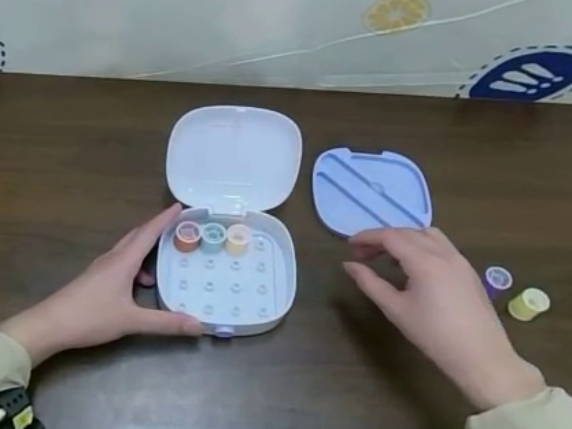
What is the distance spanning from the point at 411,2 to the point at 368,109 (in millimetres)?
197

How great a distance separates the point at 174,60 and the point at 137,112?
7.9 cm

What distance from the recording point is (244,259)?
1.988 ft

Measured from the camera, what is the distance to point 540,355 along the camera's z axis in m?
0.62

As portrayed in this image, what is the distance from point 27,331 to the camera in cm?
45.8

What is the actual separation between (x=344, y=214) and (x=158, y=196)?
0.18 meters

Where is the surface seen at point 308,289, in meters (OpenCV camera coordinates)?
(0.019, 0.076, 0.625)

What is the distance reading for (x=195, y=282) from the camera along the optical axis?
1.914 ft

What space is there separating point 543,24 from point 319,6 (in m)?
0.22

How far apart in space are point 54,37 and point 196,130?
8.73 inches

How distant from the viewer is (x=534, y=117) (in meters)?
0.83

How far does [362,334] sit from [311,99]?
31.5 cm

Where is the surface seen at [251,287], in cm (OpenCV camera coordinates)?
(-3.2, 7.2, 59.2)

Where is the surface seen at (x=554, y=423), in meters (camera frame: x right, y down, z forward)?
(0.166, 0.144, 0.460)

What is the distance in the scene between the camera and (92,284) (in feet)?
1.63

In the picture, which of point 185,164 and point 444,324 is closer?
point 444,324

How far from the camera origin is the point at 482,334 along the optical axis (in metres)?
0.47

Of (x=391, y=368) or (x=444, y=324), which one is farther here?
(x=391, y=368)

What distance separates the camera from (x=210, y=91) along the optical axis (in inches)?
29.66

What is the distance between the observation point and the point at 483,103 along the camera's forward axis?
822 mm
